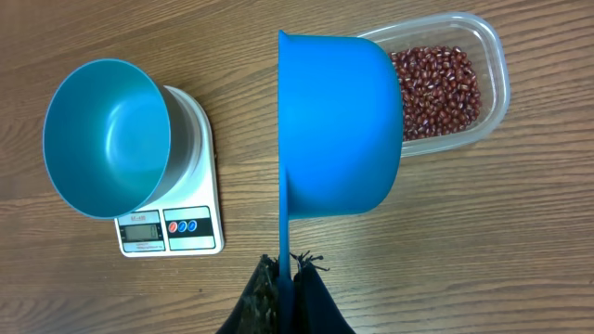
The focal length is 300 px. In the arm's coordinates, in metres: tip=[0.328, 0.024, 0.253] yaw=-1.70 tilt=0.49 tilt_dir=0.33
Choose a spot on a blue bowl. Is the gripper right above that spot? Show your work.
Blue bowl: pixel (114, 158)
Spot straight below the gripper: (347, 198)
Error right in the image ≈ -0.292 m
Error up in the image ≈ 0.046 m
Image right, in the arm's axes = (cos(yaw), sin(yaw)) = (cos(-1.70), sin(-1.70)) = (-0.129, -0.992)
Image up, in the arm's axes = (-sin(yaw), cos(yaw)) = (0.992, -0.129)
Move = error right × image right + error up × image up = -0.292 × (-0.129, -0.992) + 0.046 × (0.992, -0.129) = (0.083, 0.284) m
Target = tip + move = (0.328, 0.024) + (0.083, 0.284) = (0.411, 0.308) m
Distance to move = √(0.083² + 0.284²) = 0.296 m
Lined up (within 0.02 m)? 0.296 ≥ 0.02, so no
